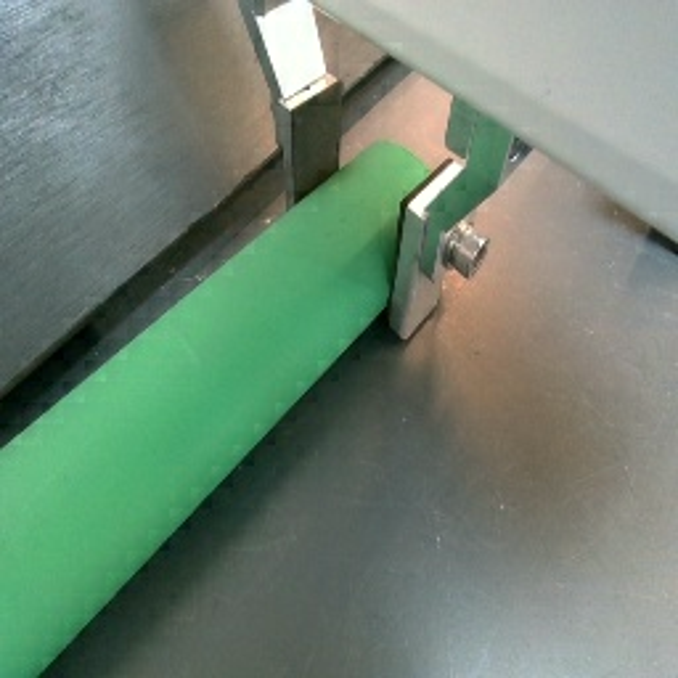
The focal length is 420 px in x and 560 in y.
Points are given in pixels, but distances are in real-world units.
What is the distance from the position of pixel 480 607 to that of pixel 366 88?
0.637 feet

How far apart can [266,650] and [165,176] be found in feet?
0.42

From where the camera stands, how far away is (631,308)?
140 mm

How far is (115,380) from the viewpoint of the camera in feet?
0.37

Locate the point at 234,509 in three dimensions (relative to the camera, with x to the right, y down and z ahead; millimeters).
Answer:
(-27, 35, 116)

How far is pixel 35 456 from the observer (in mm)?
102

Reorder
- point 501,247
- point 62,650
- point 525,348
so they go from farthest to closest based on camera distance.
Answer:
point 501,247, point 525,348, point 62,650

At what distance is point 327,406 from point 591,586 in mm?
77

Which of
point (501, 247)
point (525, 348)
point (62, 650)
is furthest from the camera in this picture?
point (501, 247)

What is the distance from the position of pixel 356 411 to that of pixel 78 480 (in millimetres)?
76

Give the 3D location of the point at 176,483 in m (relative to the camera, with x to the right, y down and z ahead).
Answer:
(-0.042, 0.029, 0.111)

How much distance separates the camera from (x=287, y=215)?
144 mm

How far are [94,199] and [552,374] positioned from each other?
0.532 feet

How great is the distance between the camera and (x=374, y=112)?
0.699 feet

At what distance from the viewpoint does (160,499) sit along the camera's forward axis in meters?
0.11

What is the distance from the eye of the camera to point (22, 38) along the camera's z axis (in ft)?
0.47

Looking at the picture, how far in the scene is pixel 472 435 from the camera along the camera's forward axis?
0.12 metres

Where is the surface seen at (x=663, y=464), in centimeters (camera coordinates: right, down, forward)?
(9.1, 2.5, 11.3)

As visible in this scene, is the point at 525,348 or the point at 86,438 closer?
the point at 86,438

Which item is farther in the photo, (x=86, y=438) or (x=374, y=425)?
(x=374, y=425)

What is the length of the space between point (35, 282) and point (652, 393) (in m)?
0.20

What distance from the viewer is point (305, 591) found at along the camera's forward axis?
104 mm
